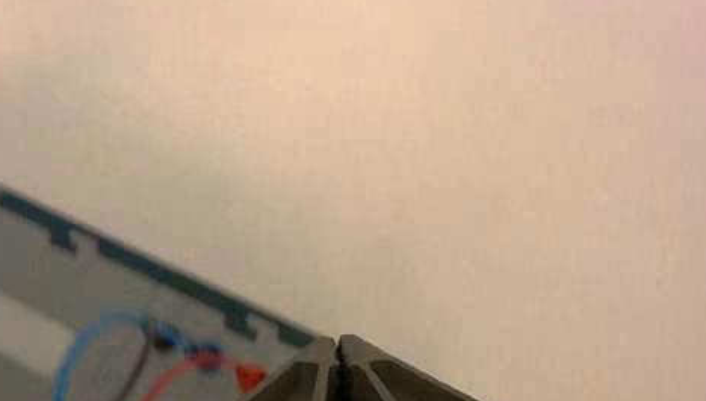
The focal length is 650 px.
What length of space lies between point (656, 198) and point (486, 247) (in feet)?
0.282

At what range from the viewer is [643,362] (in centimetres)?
29.1

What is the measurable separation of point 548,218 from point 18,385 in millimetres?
262

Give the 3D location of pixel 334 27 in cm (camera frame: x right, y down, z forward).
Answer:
(-1.1, -9.3, 35.6)

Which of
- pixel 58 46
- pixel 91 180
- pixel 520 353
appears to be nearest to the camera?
pixel 520 353

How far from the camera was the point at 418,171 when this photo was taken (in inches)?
12.80

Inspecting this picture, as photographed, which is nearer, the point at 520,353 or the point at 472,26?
the point at 520,353

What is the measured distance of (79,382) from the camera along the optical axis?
284 millimetres

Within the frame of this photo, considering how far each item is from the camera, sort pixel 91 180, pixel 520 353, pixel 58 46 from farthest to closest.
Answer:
pixel 58 46, pixel 91 180, pixel 520 353

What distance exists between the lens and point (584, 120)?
0.336 meters

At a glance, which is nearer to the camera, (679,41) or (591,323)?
(591,323)

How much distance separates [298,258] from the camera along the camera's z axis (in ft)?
1.010

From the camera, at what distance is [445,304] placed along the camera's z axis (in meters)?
0.300

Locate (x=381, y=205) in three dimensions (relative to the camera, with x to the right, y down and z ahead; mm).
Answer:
(13, 3, 318)

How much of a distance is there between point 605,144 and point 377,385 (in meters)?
0.261

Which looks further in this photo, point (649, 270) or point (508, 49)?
point (508, 49)

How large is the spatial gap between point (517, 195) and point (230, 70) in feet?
0.533

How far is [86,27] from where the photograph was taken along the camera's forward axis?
0.356 m

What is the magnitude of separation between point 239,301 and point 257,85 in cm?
11.8

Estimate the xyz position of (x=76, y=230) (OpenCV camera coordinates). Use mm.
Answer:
(-138, 15, 311)

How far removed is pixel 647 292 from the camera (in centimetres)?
30.3

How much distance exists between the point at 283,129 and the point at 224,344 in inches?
4.48

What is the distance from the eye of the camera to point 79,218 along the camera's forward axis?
1.031 ft
